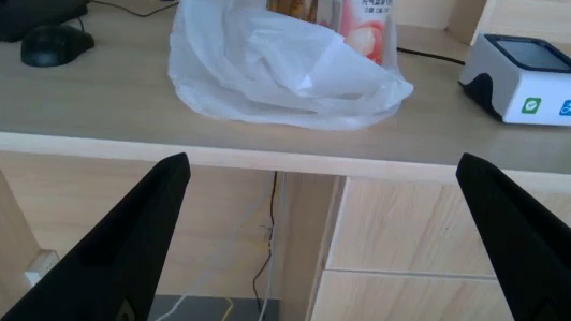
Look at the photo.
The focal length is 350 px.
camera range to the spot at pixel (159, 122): 322 mm
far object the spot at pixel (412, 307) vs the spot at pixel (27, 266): the spot at pixel (27, 266)
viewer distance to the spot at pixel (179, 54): 343 mm
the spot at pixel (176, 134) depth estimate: 310 mm
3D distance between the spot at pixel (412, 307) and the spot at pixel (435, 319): 53 mm
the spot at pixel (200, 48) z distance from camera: 323 mm
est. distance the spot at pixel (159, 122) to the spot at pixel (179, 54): 73 mm
